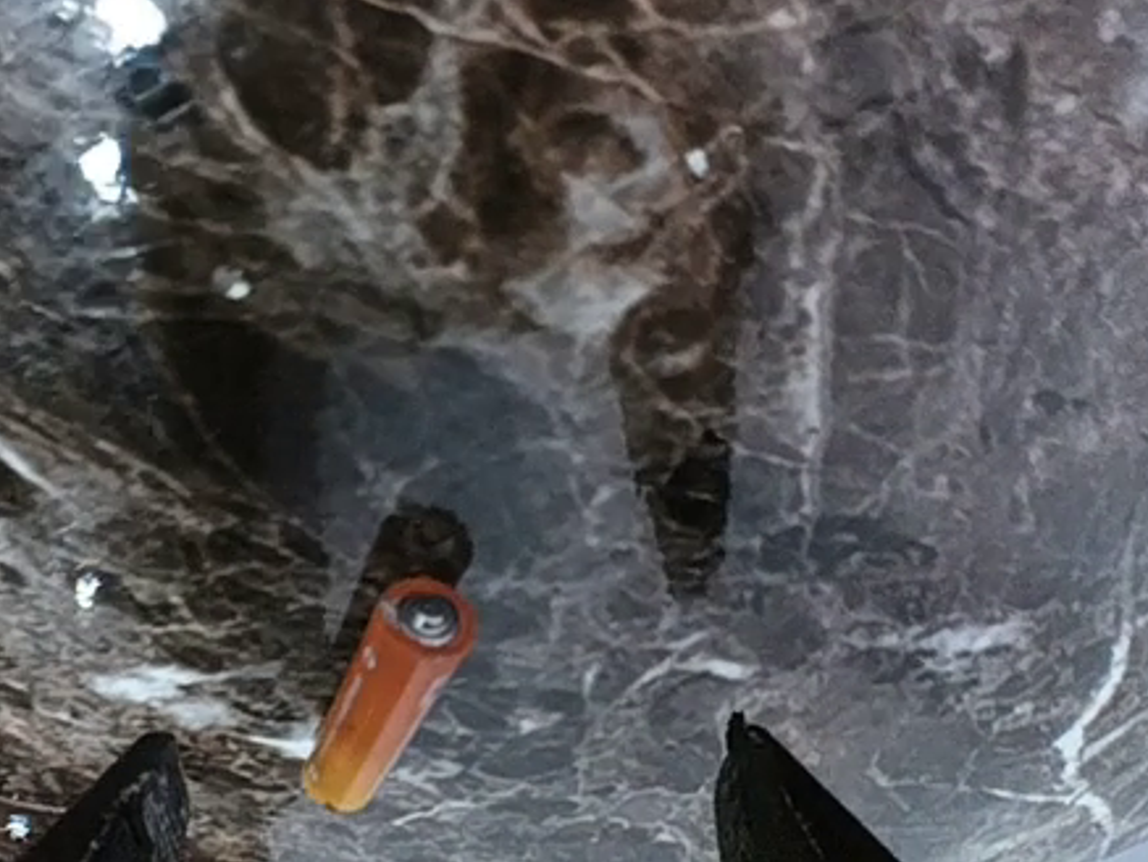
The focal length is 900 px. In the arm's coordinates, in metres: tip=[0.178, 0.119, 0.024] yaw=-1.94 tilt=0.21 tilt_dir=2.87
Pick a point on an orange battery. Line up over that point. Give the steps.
Orange battery: at (424, 629)
Going straight down, the gripper lands at: (449, 684)
Error right in the image ≈ -0.003 m
Error up in the image ≈ 0.022 m
Image right, in the arm's axes = (cos(yaw), sin(yaw)) = (cos(-1.94), sin(-1.94)) = (-0.361, -0.933)
Image up, in the arm's axes = (-sin(yaw), cos(yaw)) = (0.933, -0.361)
Move = error right × image right + error up × image up = -0.003 × (-0.361, -0.933) + 0.022 × (0.933, -0.361) = (0.022, -0.005) m
New position = tip + move = (0.178, 0.119) + (0.022, -0.005) = (0.200, 0.114) m
Distance to move = √(0.022² + (-0.005)²) = 0.023 m
Lined up to begin with (within 0.02 m)? 0.023 ≥ 0.02, so no
